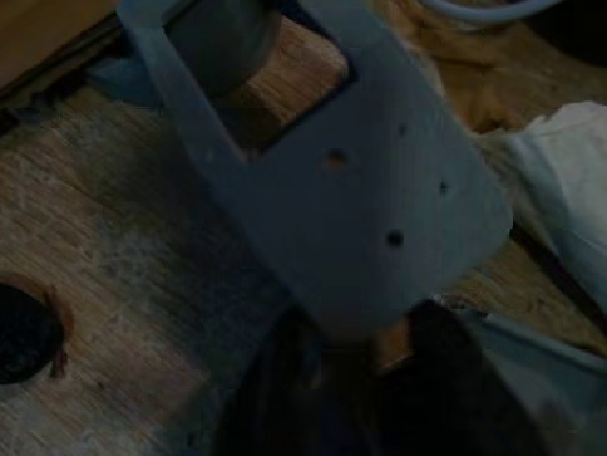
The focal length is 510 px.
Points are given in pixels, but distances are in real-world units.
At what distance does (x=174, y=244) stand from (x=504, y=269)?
102 millimetres

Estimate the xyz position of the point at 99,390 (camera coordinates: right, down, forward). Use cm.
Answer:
(-6.1, 4.8, 15.3)

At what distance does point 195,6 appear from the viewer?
0.12 meters

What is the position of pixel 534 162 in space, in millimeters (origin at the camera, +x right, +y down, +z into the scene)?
(62, -18, 134)

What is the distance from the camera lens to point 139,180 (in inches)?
6.54

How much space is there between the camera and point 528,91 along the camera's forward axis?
0.535ft

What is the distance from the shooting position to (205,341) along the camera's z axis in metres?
0.16

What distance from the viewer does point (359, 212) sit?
9.8cm

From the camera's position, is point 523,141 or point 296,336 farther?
point 523,141

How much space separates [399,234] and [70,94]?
0.417 feet

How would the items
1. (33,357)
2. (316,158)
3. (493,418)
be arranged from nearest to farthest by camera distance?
(493,418) → (316,158) → (33,357)

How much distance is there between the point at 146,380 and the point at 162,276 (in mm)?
31

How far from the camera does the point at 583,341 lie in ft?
0.48

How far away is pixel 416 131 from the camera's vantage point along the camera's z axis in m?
0.10

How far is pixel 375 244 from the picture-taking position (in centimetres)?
9.1

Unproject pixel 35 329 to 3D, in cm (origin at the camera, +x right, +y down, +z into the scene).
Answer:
(-7.7, 2.9, 14.8)

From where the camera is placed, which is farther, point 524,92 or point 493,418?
point 524,92

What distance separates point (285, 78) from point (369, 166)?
0.09 meters

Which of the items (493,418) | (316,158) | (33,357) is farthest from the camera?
(33,357)

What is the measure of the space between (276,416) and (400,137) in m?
0.06

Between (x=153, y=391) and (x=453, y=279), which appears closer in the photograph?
(x=453, y=279)

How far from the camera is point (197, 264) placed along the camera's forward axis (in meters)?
0.16
